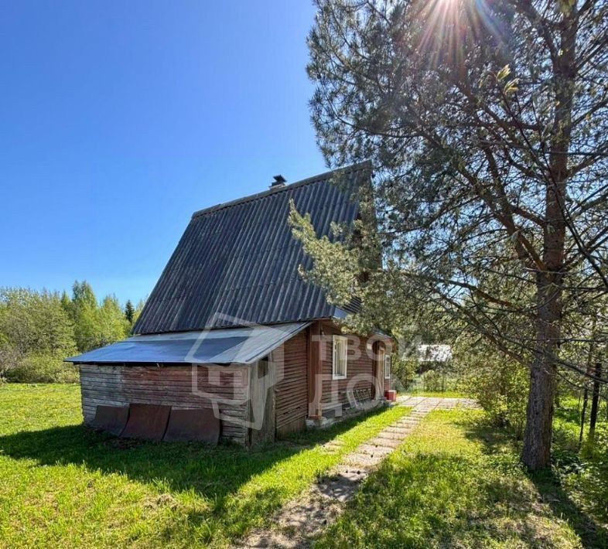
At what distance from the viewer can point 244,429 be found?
639 cm

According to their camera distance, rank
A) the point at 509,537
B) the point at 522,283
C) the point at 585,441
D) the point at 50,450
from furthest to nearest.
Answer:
the point at 50,450, the point at 522,283, the point at 585,441, the point at 509,537

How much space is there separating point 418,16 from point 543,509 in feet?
19.4

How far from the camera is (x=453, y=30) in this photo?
3146mm

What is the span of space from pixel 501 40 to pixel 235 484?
6.16 m

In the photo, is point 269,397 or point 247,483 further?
point 269,397

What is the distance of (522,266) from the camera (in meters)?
4.51

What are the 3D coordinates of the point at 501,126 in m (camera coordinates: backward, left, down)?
(-3.22, -2.02, -1.51)

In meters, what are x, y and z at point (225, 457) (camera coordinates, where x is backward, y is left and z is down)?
(-5.78, 1.44, 3.35)

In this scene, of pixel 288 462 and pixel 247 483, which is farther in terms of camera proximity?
pixel 288 462

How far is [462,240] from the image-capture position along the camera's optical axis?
4164 millimetres

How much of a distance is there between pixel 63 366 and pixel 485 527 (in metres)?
27.6

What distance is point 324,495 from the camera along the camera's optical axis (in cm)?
439

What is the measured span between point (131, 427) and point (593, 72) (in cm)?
1009

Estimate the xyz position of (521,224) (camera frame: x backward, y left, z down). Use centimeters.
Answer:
(-489, -337, -77)

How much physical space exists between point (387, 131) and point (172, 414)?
7370mm

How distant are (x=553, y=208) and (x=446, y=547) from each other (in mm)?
4042

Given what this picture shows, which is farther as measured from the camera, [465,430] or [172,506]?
[465,430]

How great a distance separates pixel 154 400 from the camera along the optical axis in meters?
7.82

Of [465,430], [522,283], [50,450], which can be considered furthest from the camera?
[465,430]

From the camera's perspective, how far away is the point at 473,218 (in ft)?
14.8

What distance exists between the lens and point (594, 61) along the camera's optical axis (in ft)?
10.2

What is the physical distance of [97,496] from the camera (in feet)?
14.2
